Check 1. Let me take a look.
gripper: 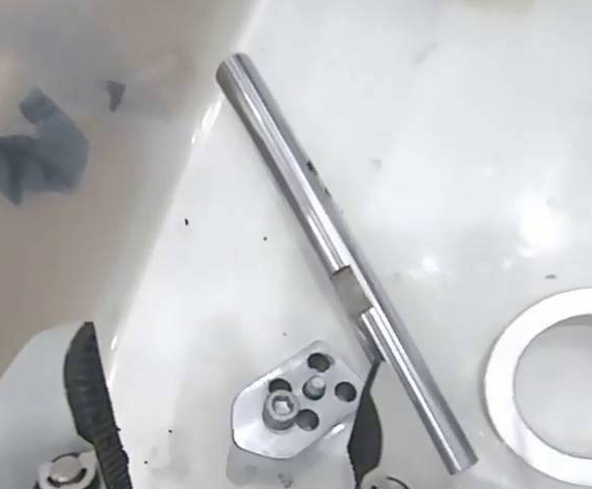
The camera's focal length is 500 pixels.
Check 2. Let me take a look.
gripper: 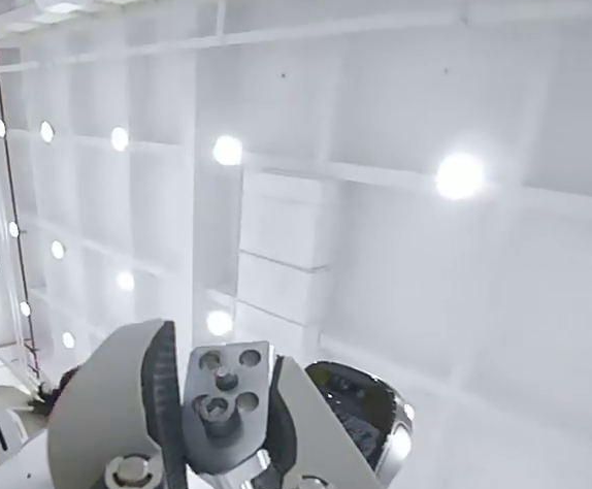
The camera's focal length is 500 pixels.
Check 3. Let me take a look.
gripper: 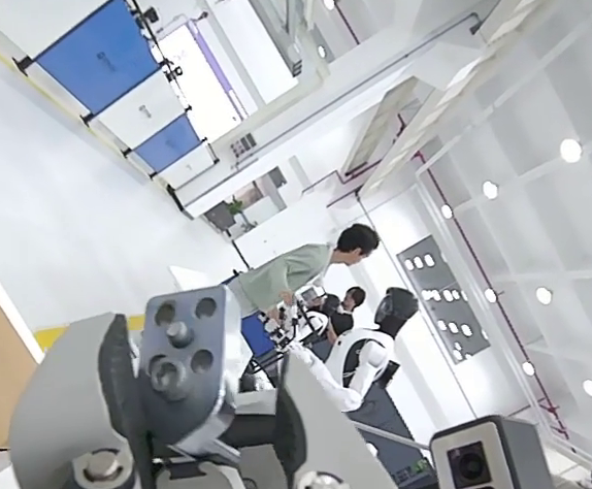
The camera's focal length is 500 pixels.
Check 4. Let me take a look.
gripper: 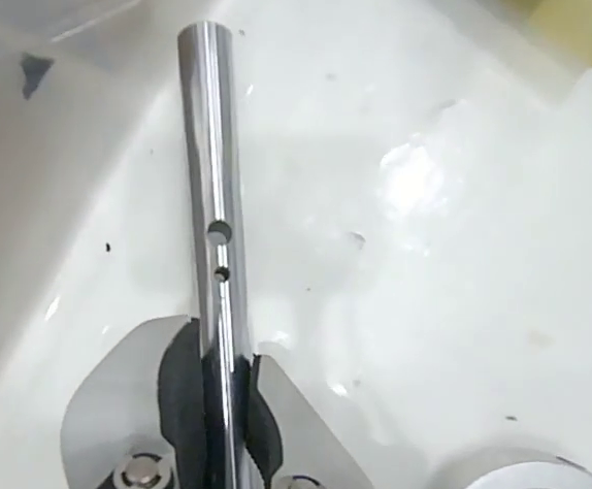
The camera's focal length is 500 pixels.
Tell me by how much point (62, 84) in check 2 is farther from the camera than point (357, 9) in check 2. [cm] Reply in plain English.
Measured from the camera, point (62, 84) in check 2 sits behind point (357, 9) in check 2 by 200.5 cm.

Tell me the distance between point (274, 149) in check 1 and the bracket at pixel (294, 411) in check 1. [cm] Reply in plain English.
The real-world distance between point (274, 149) in check 1 and the bracket at pixel (294, 411) in check 1 is approximately 8.8 cm.

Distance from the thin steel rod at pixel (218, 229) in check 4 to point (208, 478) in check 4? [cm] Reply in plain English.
The thin steel rod at pixel (218, 229) in check 4 lies at a distance from point (208, 478) in check 4 of about 6.2 cm.

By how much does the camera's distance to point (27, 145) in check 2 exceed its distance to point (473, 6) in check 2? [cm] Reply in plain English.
Point (27, 145) in check 2 sits deeper in the scene than point (473, 6) in check 2, by 295.2 cm.

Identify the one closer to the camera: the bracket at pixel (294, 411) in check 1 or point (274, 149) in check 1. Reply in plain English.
Comparing how far the bracket at pixel (294, 411) in check 1 and point (274, 149) in check 1 are from the camera, the nearer is the bracket at pixel (294, 411) in check 1.

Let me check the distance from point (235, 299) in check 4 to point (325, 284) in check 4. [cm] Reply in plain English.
As the crow flies, point (235, 299) in check 4 to point (325, 284) in check 4 is 2.3 cm.

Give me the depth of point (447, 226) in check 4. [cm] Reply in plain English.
Point (447, 226) in check 4 is at a depth of 13.2 cm.

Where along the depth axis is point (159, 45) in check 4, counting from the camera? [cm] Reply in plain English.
Point (159, 45) in check 4 is at a depth of 13.5 cm.

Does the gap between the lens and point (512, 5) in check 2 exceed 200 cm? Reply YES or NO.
YES

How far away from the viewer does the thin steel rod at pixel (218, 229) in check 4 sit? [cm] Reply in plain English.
The thin steel rod at pixel (218, 229) in check 4 lies at roughly 12.1 cm from the camera.

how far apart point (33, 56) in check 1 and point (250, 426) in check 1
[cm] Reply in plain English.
The vector from point (33, 56) in check 1 to point (250, 426) in check 1 has a length of 12.1 cm.

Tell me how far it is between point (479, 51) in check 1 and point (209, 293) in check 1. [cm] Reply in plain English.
The vector from point (479, 51) in check 1 to point (209, 293) in check 1 has a length of 11.1 cm.

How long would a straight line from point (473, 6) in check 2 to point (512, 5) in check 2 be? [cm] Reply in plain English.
Point (473, 6) in check 2 and point (512, 5) in check 2 sit about 24.7 cm from each other.

